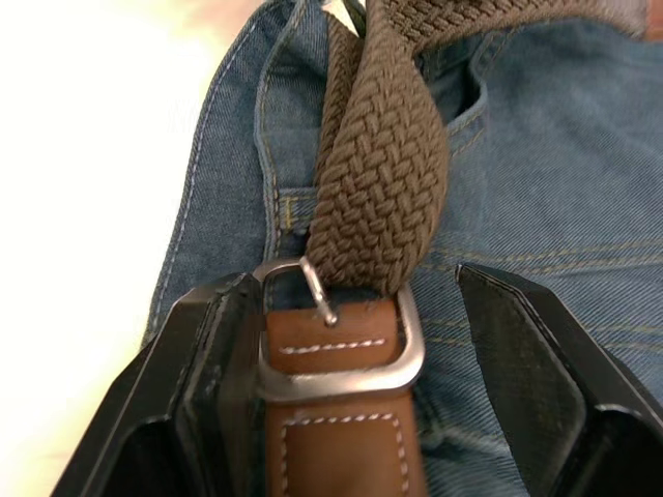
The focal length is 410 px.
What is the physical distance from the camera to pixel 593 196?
0.142 meters

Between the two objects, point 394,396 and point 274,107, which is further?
point 274,107

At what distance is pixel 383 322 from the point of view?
93 millimetres

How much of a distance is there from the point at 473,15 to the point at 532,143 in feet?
0.197

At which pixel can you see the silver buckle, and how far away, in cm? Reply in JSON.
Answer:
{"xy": [338, 357], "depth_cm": 9.3}

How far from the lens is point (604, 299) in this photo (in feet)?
0.406

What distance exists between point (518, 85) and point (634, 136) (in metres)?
0.049

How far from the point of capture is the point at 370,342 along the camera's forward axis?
9.2 cm

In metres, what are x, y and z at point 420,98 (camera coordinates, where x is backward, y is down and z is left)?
(-0.097, -0.035, -0.021)

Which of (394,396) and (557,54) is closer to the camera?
(394,396)

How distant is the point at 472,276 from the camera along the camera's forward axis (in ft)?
0.301

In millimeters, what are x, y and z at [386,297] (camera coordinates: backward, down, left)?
(-98, 13, -13)

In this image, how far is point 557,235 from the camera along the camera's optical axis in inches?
5.21

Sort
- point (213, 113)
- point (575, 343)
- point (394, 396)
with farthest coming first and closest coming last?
1. point (213, 113)
2. point (394, 396)
3. point (575, 343)

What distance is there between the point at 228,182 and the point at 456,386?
84mm

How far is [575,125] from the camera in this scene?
15.8 centimetres

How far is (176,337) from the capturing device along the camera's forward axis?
65 mm

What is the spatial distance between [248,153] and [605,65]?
0.513 ft
